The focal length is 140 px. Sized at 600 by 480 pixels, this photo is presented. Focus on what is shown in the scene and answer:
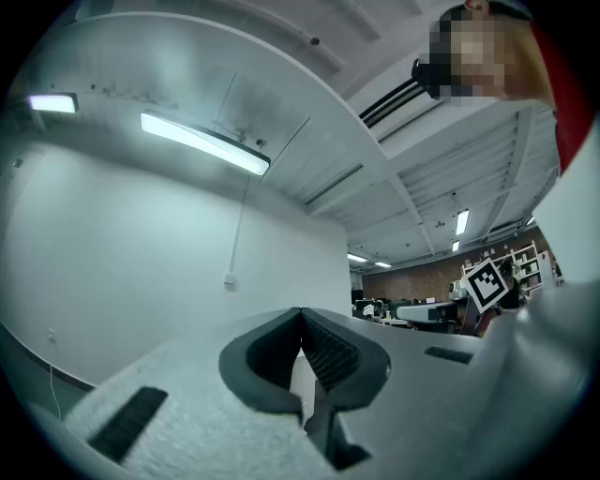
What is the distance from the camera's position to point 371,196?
2057mm

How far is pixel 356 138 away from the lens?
1.003m

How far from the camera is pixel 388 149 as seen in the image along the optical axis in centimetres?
115.8

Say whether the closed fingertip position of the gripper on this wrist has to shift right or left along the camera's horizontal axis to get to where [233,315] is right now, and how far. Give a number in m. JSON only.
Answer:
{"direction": "left", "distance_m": 0.627}

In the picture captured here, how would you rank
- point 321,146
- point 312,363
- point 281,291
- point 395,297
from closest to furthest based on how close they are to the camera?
point 312,363
point 321,146
point 281,291
point 395,297

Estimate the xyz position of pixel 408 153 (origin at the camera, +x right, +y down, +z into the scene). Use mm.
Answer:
(1044, -824, 1032)

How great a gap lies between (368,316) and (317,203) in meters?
3.241

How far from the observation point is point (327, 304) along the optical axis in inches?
75.98

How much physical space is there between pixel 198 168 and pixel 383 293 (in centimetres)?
649.0

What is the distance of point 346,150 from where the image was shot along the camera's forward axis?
135.8cm

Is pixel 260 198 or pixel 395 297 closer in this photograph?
pixel 260 198

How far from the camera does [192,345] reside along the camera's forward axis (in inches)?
33.33

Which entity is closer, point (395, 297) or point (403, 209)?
point (403, 209)

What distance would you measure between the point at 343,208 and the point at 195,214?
220.2cm

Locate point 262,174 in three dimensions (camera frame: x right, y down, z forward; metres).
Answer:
(-0.354, -0.606, 1.243)

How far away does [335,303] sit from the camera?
203.2 centimetres

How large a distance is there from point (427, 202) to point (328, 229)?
190.3cm

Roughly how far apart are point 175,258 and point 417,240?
5156 millimetres

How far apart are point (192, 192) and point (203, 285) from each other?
3.148ft

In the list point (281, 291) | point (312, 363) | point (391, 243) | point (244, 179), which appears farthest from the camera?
point (391, 243)

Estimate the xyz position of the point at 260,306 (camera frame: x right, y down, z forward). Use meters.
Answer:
(-0.409, 0.701, 1.355)

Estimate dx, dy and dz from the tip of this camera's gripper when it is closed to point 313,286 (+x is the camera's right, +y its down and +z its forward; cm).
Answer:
(18.5, 60.4, 176.7)

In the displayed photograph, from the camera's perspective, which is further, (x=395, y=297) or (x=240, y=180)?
(x=395, y=297)

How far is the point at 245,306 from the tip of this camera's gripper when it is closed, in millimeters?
1415

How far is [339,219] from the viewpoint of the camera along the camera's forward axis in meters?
2.759

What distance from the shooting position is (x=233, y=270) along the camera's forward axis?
4.304 ft

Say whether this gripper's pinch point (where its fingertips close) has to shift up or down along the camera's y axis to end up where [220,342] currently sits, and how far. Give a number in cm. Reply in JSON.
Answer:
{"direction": "down", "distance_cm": 87.8}
